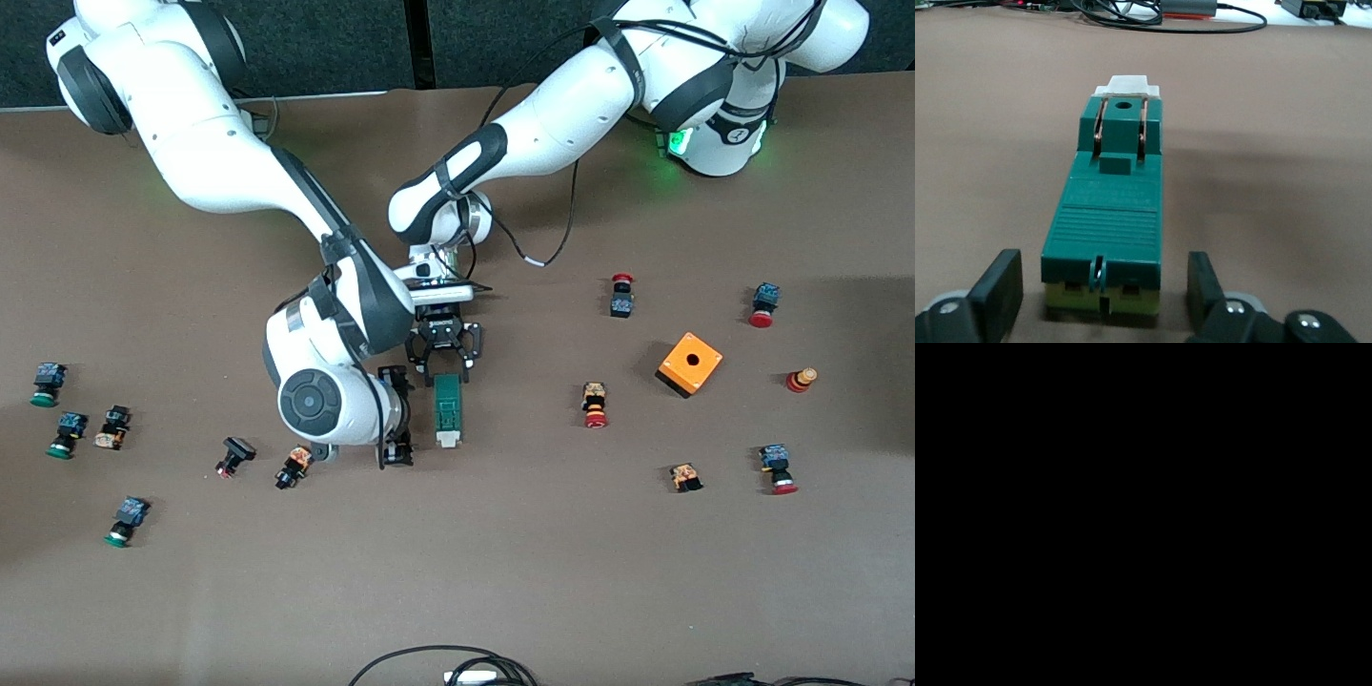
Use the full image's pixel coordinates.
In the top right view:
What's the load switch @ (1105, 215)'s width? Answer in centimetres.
4.3 cm
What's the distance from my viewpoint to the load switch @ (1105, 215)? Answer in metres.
0.153 m
